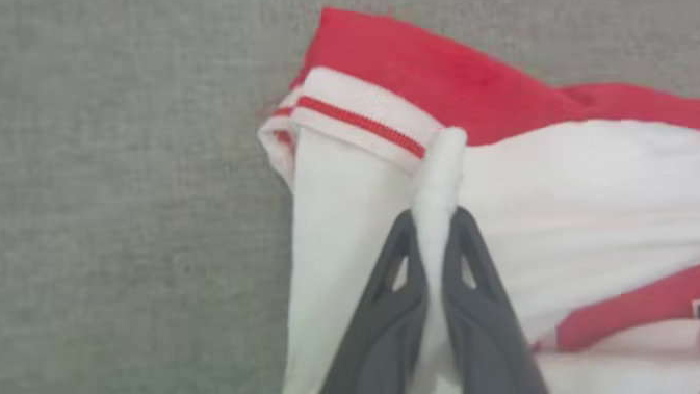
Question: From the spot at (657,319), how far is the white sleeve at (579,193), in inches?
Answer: 2.3 in

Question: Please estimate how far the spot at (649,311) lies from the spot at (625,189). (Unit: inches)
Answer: 1.8 in

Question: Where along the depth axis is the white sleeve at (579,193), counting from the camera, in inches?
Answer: 5.8 in

